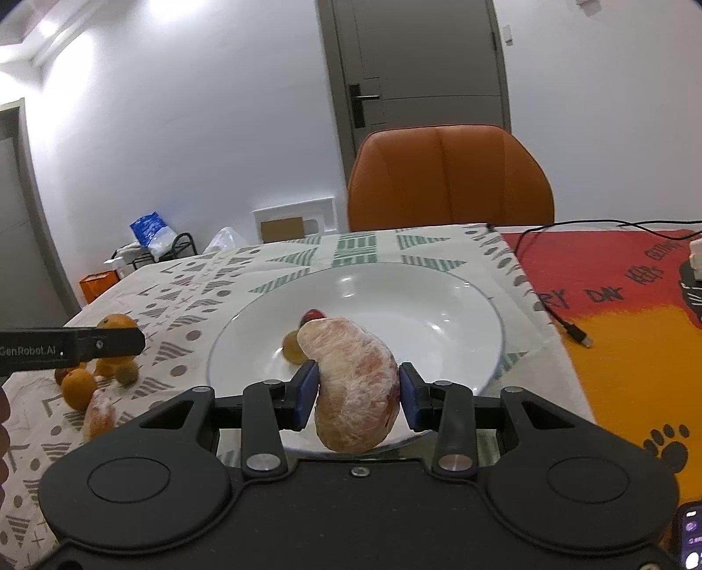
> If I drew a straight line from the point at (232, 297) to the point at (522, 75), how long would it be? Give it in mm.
Best guess: 1506 millimetres.
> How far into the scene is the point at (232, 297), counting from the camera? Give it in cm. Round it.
That's 37 centimetres.
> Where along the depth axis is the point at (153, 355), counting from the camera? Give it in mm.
Its depth is about 282 millimetres.
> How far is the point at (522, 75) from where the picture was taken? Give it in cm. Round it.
Roughly 111 centimetres.
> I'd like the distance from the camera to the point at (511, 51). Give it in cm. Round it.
Close to 112 centimetres.
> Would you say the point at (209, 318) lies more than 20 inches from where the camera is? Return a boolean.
False
